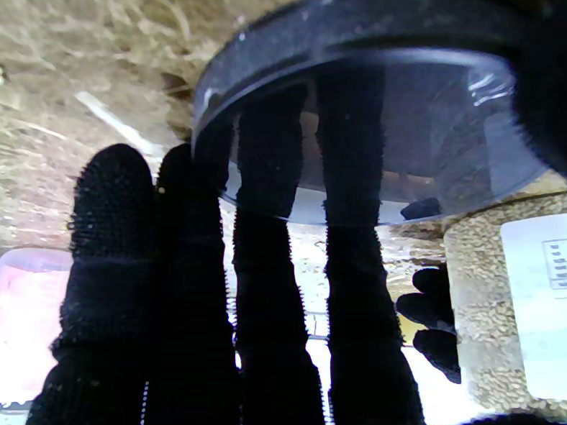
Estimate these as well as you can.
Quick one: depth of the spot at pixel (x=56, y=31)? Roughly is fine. About 8 centimeters
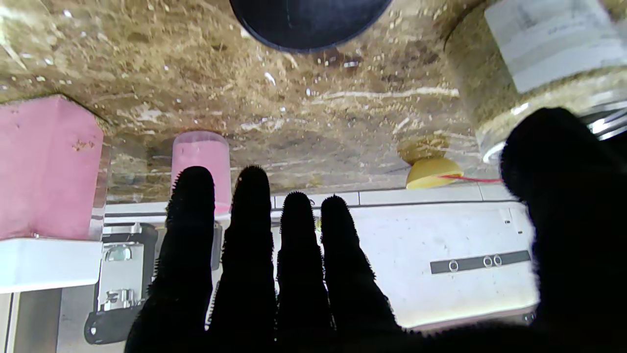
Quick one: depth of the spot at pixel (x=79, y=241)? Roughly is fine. About 19 centimeters
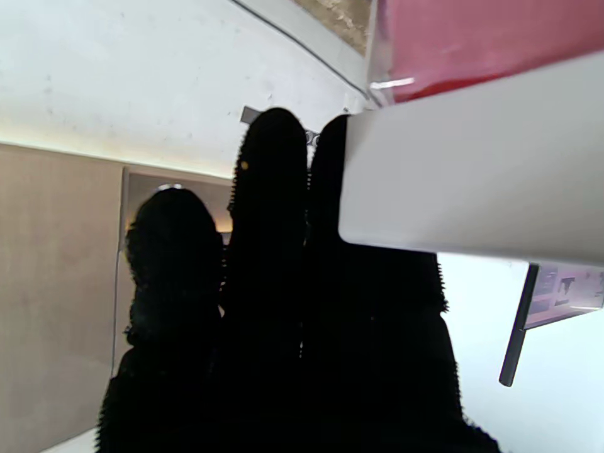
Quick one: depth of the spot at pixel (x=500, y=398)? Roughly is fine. About 194 centimeters
